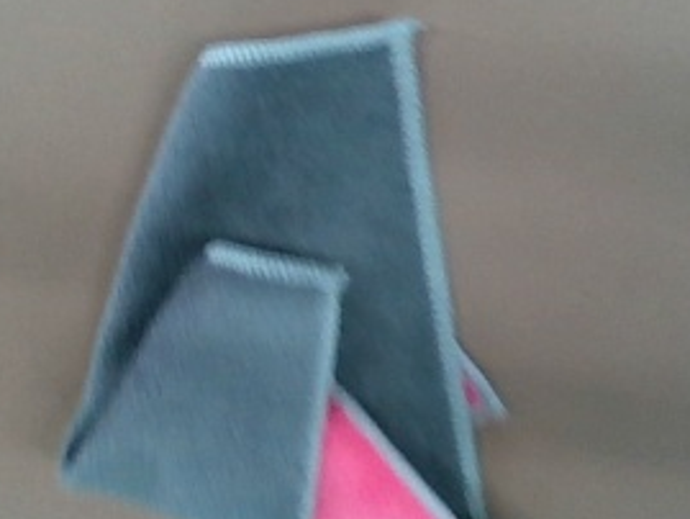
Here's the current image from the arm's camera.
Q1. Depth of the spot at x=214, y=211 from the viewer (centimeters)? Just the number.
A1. 32.3

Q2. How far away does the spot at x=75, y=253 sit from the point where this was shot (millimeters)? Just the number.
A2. 337

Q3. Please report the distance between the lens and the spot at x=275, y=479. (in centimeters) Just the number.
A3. 33.2

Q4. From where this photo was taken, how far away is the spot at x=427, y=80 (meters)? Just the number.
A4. 0.311

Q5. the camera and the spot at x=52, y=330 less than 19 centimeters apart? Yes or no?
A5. no

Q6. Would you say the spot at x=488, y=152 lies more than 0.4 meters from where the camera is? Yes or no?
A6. no

